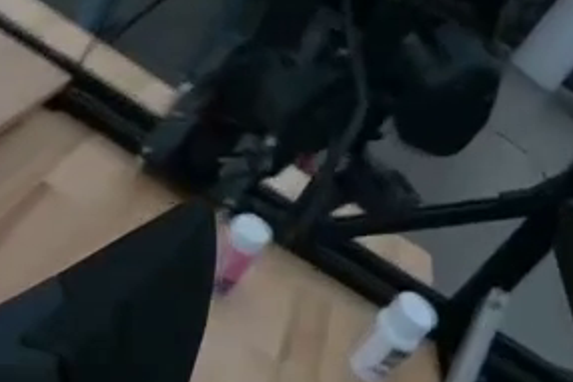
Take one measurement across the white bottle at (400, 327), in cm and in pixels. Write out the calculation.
Actual size ≈ 10.1 cm
Opposite edges: (356, 372), (425, 303)
Apparent size = √((425 - 356)² + (372 - 303)²) = 98 px
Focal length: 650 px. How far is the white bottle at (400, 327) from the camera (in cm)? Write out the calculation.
Depth = focal length · actual size / apparent size = 650 · 10.1 / 98 = 67.0 cm
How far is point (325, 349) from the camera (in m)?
0.666
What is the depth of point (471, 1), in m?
0.461
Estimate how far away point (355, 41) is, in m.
0.503
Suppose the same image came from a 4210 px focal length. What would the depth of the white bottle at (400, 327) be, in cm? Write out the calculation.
Depth = focal length · actual size / apparent size = 4210 · 10.1 / 98 = 433.9 cm
